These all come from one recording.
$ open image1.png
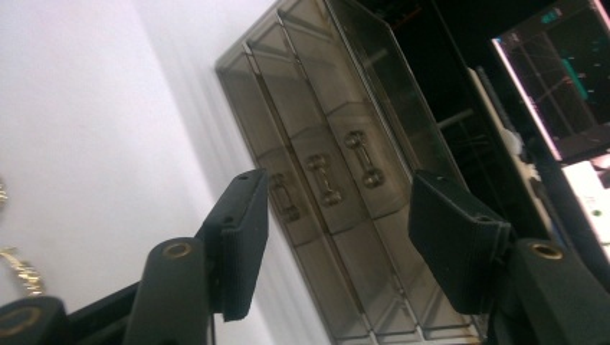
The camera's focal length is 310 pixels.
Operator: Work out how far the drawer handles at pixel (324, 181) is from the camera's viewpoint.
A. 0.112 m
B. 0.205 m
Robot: B
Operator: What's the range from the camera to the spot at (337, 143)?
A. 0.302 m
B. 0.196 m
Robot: B
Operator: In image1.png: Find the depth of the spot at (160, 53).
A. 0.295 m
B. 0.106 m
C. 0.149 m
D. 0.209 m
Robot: D
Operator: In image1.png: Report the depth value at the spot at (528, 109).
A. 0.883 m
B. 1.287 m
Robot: B
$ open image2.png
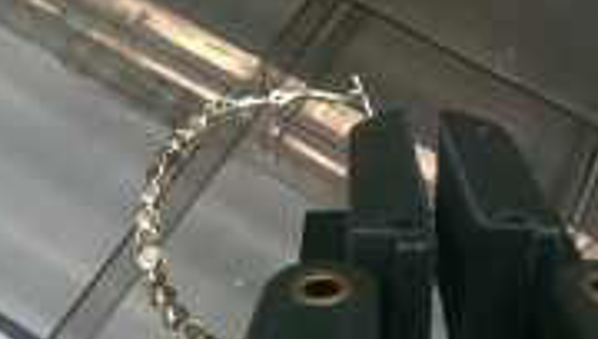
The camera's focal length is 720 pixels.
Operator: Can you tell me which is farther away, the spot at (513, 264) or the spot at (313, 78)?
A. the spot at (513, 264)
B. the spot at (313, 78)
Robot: B
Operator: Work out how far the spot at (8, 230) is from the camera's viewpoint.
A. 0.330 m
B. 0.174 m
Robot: B
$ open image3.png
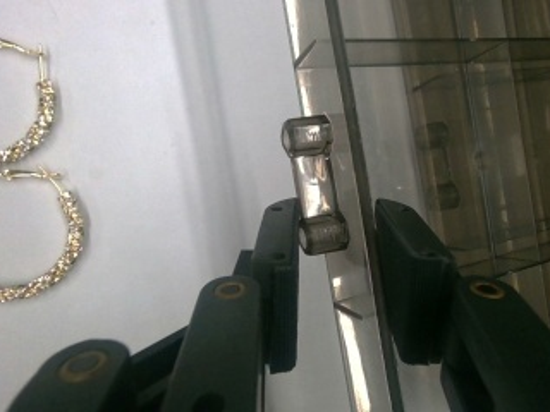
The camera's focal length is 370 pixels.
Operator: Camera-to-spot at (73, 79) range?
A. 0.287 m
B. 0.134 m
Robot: B
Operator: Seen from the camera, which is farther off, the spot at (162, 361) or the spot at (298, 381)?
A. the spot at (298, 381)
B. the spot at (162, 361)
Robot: A
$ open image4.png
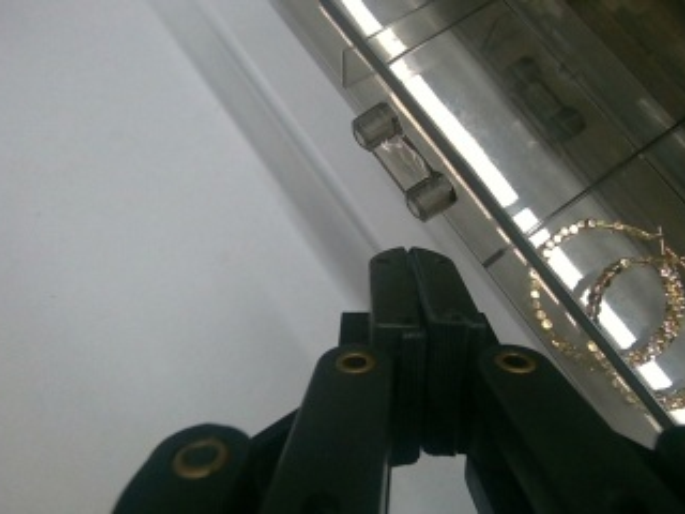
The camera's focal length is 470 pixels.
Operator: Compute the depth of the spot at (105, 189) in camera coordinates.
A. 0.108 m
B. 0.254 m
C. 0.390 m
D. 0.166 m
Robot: D
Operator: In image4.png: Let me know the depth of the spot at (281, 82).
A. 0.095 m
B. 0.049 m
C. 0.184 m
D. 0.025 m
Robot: C
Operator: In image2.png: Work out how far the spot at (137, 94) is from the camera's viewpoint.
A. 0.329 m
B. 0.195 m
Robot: B
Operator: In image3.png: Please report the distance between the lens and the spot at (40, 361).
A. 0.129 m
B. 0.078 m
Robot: A
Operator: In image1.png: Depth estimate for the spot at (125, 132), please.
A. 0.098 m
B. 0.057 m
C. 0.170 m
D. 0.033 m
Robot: C
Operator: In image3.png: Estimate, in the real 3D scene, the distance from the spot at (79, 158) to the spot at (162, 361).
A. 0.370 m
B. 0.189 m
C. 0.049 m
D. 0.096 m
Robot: D
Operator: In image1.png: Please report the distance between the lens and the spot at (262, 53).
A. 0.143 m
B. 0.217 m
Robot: B
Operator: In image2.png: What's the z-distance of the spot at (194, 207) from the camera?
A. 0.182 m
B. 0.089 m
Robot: A
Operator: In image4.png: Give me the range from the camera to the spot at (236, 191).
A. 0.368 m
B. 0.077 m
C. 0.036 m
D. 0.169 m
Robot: D
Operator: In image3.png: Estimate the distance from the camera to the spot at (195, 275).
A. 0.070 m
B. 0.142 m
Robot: B
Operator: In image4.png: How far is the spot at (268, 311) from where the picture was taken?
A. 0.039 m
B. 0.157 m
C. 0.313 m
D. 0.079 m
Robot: B
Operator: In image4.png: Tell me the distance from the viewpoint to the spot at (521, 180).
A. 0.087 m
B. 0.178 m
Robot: B
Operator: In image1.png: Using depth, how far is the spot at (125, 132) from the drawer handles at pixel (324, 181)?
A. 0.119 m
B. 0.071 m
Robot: A
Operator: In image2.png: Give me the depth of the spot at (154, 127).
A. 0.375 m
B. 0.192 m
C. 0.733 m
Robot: B
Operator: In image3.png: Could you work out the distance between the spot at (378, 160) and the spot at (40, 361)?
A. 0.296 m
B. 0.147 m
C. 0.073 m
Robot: B
